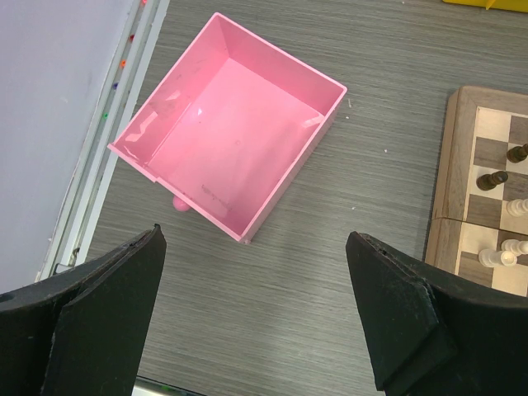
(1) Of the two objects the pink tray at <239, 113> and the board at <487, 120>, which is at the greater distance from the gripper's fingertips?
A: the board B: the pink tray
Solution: A
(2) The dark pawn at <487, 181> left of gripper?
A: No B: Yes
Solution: A
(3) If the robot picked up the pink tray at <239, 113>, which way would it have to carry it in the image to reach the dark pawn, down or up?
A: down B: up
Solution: A
